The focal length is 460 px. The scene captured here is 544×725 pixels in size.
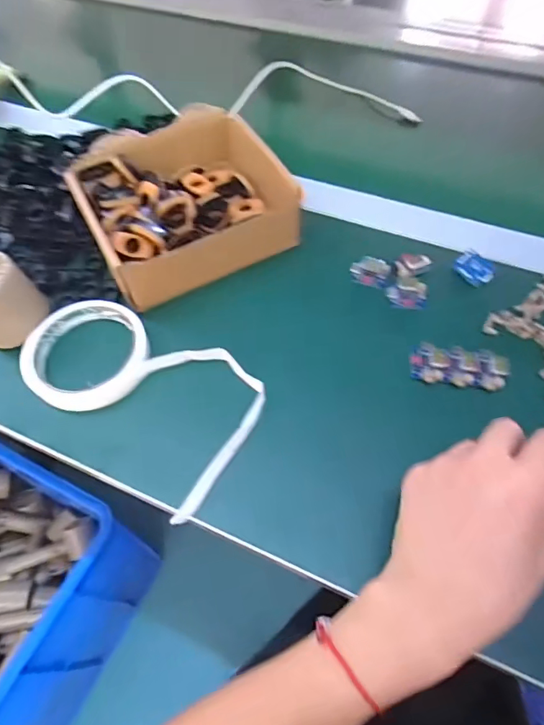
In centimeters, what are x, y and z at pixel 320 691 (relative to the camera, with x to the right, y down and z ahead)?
(2.4, 16.3, 22.9)

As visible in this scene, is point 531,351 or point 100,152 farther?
point 100,152

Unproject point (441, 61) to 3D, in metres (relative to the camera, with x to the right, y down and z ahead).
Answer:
(0.337, -0.596, 0.918)

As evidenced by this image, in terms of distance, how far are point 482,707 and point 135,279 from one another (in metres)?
0.429

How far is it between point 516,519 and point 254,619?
0.789 metres

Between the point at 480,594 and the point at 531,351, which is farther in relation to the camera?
the point at 531,351

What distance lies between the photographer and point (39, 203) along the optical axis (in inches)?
17.52

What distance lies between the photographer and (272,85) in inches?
49.42

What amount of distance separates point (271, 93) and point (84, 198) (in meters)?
1.075

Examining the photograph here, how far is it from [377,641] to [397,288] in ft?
0.845

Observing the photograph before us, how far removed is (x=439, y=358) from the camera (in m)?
0.346

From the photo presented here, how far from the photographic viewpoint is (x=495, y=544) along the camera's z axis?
0.228m

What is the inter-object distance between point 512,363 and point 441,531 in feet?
0.525

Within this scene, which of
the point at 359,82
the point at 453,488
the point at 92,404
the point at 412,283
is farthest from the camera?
the point at 359,82

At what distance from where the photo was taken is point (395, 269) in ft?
1.303

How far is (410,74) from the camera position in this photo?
3.382 feet

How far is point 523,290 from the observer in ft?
1.246

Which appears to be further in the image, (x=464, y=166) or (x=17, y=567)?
(x=464, y=166)

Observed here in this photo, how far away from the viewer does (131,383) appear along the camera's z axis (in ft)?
1.177

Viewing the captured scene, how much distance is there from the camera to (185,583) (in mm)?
910

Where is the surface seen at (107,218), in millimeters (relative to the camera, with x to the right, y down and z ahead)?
(-145, -127, 407)

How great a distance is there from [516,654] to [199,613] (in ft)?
1.933

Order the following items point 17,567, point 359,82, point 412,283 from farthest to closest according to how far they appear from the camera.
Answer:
point 359,82 > point 17,567 > point 412,283
